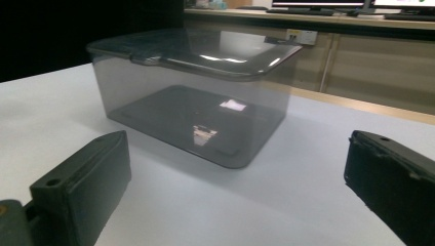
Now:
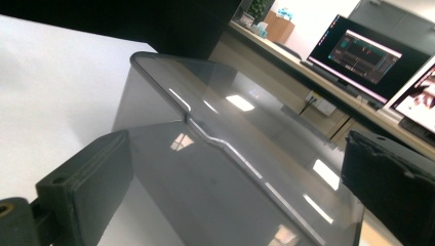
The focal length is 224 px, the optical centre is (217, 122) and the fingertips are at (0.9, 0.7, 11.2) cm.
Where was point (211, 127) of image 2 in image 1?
[148, 53]
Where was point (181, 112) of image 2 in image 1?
[127, 56]
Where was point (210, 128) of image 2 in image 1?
[147, 54]
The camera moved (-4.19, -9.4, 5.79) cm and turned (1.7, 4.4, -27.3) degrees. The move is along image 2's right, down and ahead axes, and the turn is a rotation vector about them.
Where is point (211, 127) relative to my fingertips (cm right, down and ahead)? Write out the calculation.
Match in image 1: (148, 53)
Lens distortion: small
Corrected for the turn = (148, 53) rotated by (-1.7, -4.4, 27.3) degrees = (169, 31)
Parallax in y = 31 - 127 = -96 px
Pixels from centre = 31 - 122 = -91 px
Depth = (focal length * move down - pixels from centre * move ahead) / parallax = (224 * (-9.4) - (-91) * 5.79) / (-96) = (-2105.6 - (-526.89)) / (-96) = -1578.71 / (-96) = 16.4 cm
Right of the camera = (x - centre x) * depth / focal length = (211 - 217) * 16.4 / 224 = -0.4 cm
Down from the camera = (y - centre y) * depth / focal length = (127 - 122) * 16.4 / 224 = 0.4 cm
Offset = (right, down, depth) - fingertips = (-0.4, 0.4, 16.4) - (0.9, 0.7, 11.2) = (-1.3, -0.3, 5.2) cm
Is that point where the fingertips would close? no
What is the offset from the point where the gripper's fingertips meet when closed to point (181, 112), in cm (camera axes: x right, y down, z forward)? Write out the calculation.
Match in image 1: (127, 56)
Lens distortion: small
Corrected for the turn = (127, 56) rotated by (-1.7, -4.4, 27.3) degrees = (148, 23)
Parallax in y = 23 - 112 = -89 px
Pixels from centre = 23 - 122 = -99 px
Depth = (focal length * move down - pixels from centre * move ahead) / parallax = (224 * (-9.4) - (-99) * 5.79) / (-89) = (-2105.6 - (-573.21)) / (-89) = -1532.39 / (-89) = 17.2 cm
Right of the camera = (x - centre x) * depth / focal length = (181 - 217) * 17.2 / 224 = -2.8 cm
Down from the camera = (y - centre y) * depth / focal length = (112 - 122) * 17.2 / 224 = -0.8 cm
Offset = (right, down, depth) - fingertips = (-2.8, -0.8, 17.2) - (0.9, 0.7, 11.2) = (-3.7, -1.5, 6.0) cm
Is that point where the fingertips would close? no
